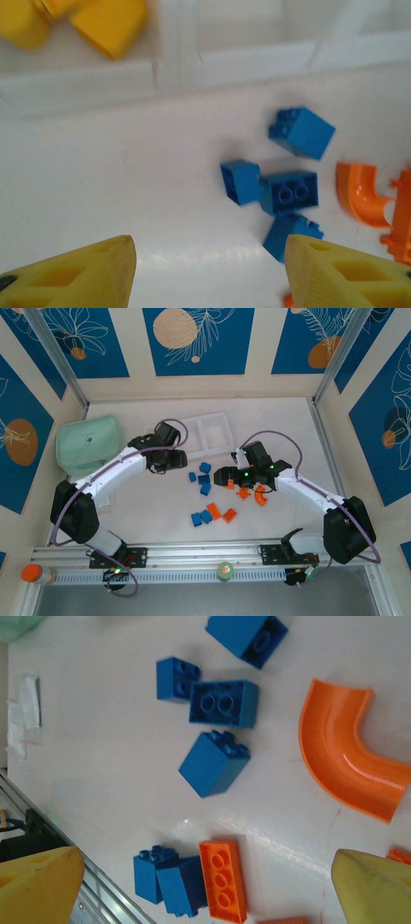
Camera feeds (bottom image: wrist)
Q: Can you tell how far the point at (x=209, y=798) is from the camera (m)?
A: 0.222 m.
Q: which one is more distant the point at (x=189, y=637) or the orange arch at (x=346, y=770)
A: The point at (x=189, y=637).
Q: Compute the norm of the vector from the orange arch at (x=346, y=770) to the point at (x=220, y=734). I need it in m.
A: 0.085 m.
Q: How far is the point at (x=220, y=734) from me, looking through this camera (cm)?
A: 18.4 cm.
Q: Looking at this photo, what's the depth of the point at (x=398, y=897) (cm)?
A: 6.4 cm.
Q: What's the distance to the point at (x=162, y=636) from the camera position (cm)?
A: 24.4 cm.
